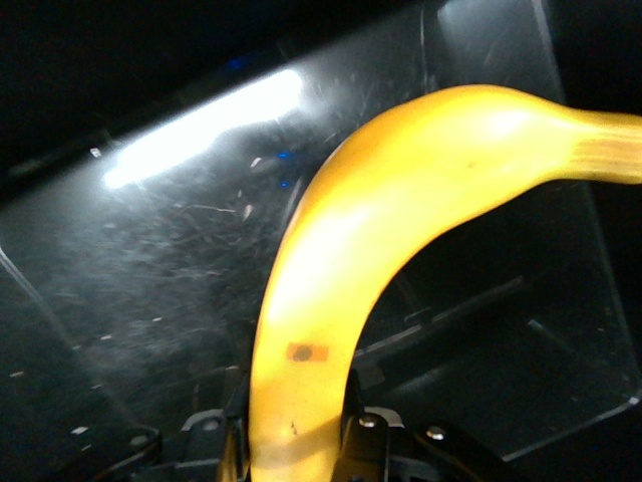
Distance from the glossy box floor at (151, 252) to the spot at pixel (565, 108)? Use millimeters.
154 mm.
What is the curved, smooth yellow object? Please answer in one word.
Banana
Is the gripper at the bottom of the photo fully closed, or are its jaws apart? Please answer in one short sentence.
The gripper is not fully closed, as its jaws are apart on either side of an object.
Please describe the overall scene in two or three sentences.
A curved yellow banana extends from between the dark jaws of a gripper at the bottom of the photo towards the right edge. Behind it is a dark, glossy, scratched surface scattered with small pale specks. A bright streak of light is reflected on that surface at the upper left.
